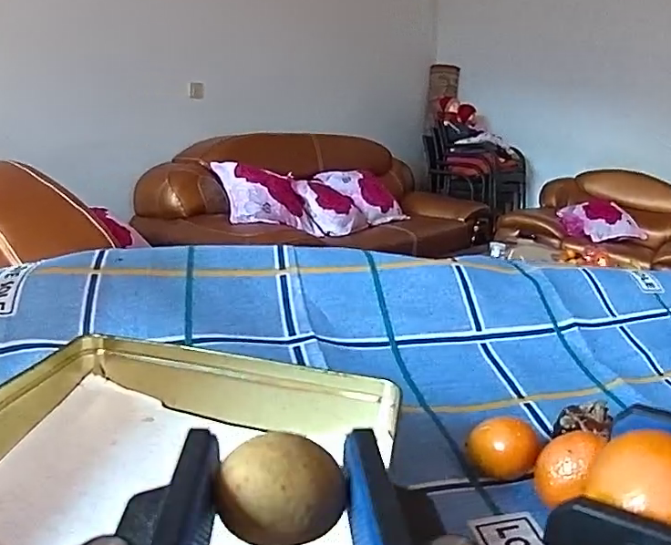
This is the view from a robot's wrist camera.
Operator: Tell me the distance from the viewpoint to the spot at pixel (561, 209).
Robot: 366.0 cm.
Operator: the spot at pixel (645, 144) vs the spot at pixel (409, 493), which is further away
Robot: The spot at pixel (645, 144).
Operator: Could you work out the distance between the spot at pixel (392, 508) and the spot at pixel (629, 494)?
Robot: 5.9 cm.
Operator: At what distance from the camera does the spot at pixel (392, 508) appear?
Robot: 8.9 cm.
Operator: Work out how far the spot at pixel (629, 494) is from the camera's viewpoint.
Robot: 10.5 cm.
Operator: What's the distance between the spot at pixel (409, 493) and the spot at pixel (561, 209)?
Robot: 392.3 cm.
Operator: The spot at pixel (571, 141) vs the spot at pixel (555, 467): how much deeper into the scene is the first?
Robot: 377.5 cm.
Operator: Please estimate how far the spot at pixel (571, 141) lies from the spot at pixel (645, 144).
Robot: 61.1 cm.
